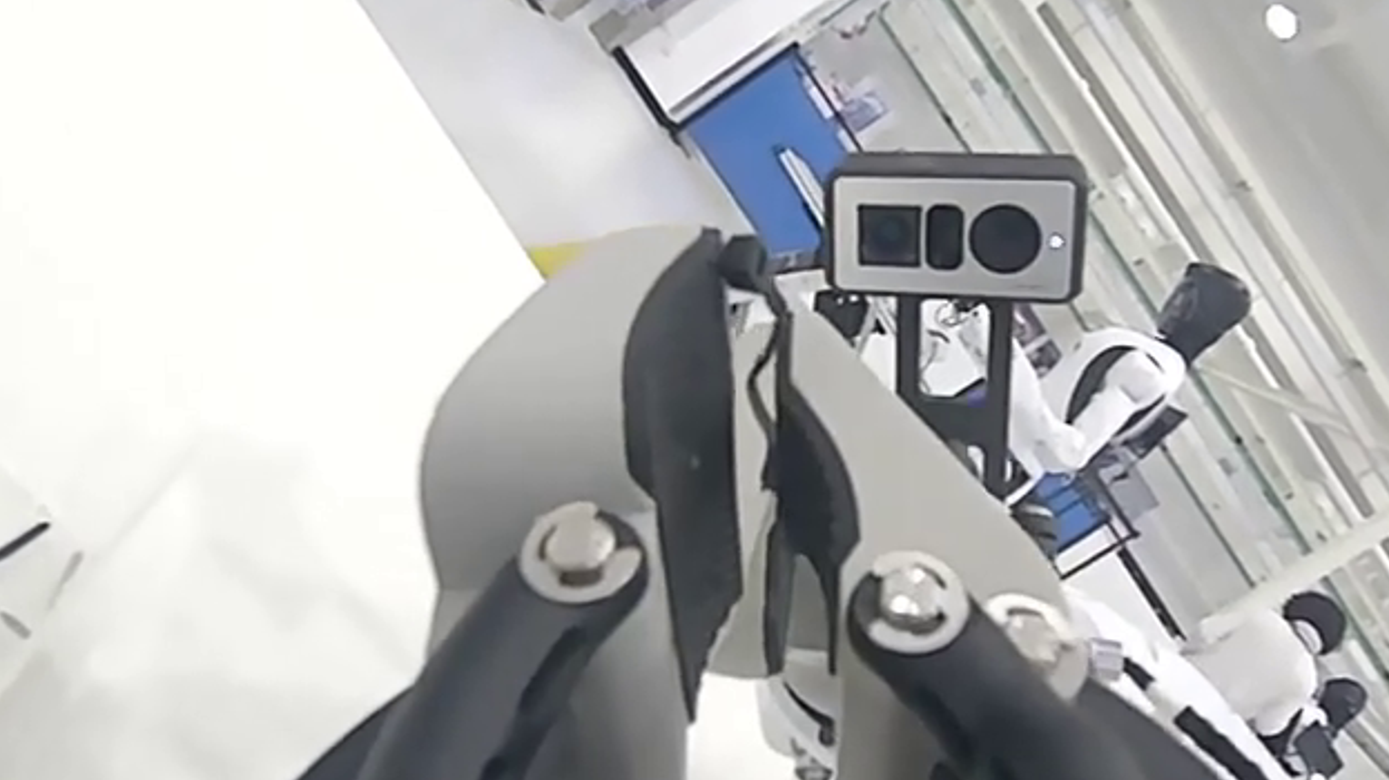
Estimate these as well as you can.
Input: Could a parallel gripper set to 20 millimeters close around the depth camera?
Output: no
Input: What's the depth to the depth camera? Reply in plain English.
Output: Along the camera's viewing axis, the depth camera is 269 millimeters out.
